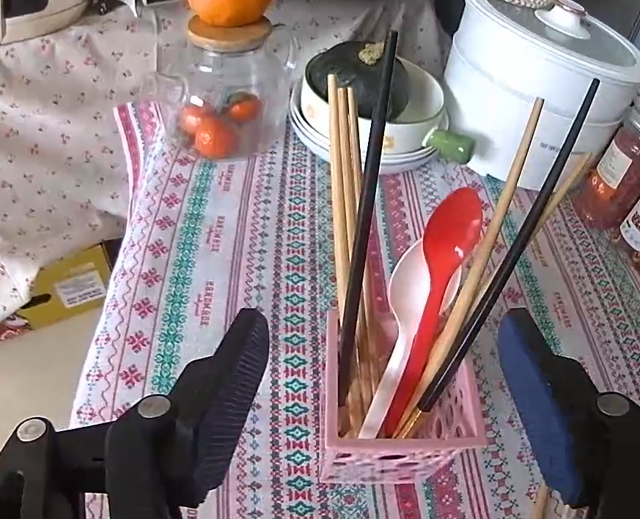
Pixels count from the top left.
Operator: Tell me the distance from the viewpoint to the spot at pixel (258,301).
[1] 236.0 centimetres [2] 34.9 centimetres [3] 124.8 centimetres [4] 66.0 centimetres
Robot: 2
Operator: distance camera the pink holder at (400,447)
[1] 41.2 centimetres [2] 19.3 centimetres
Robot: 2
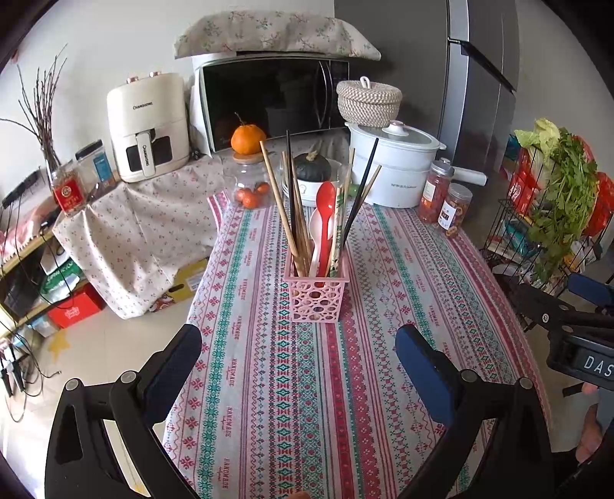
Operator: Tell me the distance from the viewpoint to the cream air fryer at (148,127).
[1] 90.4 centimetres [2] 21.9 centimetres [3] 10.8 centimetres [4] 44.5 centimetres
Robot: 4
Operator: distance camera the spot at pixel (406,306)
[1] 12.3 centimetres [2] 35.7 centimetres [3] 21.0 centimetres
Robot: 2
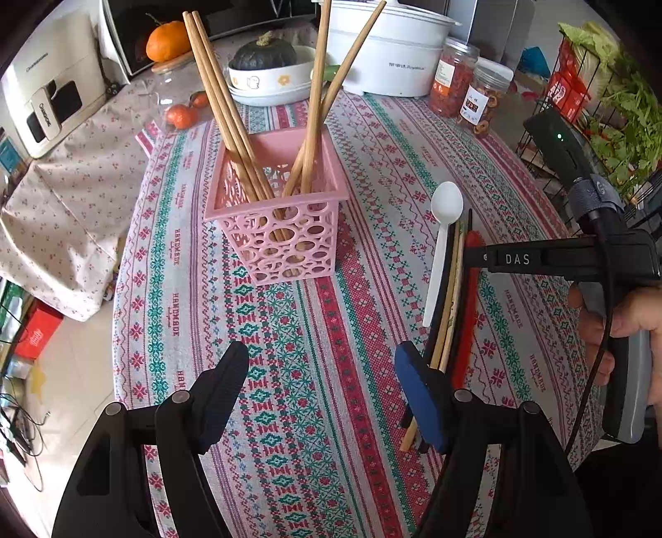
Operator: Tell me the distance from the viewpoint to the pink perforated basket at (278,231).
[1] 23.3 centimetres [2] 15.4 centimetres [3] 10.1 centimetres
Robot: 2
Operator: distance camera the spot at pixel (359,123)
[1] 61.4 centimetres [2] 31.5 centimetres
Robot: 2
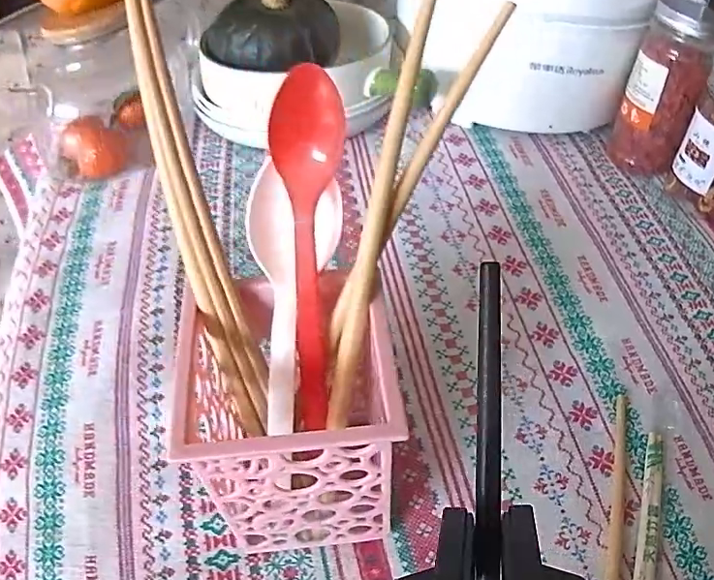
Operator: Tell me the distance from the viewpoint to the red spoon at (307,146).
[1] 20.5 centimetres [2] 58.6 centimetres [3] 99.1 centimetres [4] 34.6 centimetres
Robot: 1
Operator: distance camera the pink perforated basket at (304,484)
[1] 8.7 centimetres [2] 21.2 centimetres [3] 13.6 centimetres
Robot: 2
